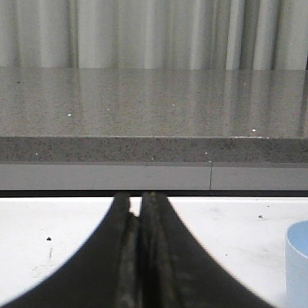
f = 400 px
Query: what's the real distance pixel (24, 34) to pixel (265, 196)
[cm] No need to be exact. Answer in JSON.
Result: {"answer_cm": 82}
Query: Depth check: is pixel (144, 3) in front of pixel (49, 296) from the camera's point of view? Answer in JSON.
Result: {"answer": false}
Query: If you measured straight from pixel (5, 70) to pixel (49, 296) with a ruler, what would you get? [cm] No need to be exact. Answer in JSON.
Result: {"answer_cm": 112}
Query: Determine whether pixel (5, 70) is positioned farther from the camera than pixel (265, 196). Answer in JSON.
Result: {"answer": true}
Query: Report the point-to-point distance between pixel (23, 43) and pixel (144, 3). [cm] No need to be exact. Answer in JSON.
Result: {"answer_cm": 36}
